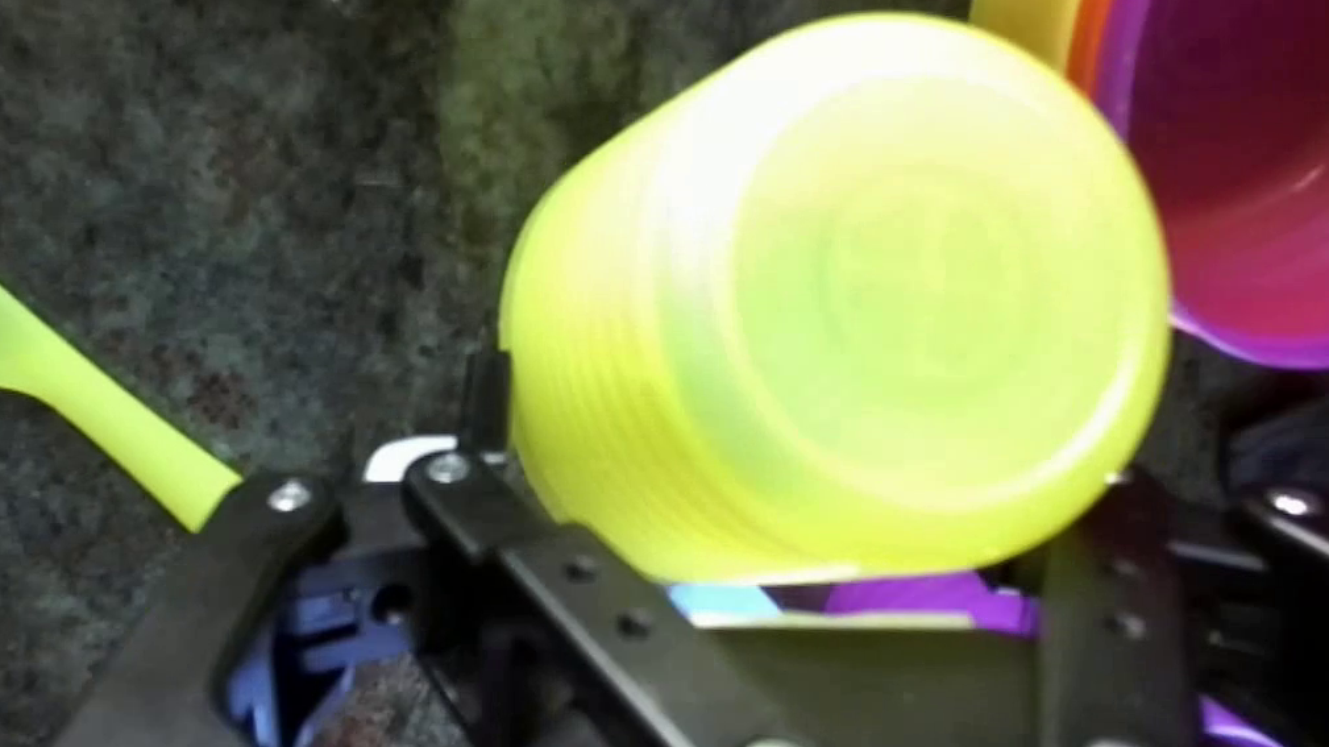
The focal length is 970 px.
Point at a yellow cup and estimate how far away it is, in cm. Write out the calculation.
Location: (837, 293)
Opposite edges: (810, 26), (856, 575)
Apparent size = √((856 - 810)² + (575 - 26)²) = 551 px
Actual size ≈ 6.6 cm
Distance = focal length × actual size / apparent size = 970 × 6.6 / 551 = 11.6 cm
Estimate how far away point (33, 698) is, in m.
0.225
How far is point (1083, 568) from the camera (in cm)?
9.6
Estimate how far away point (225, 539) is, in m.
0.106
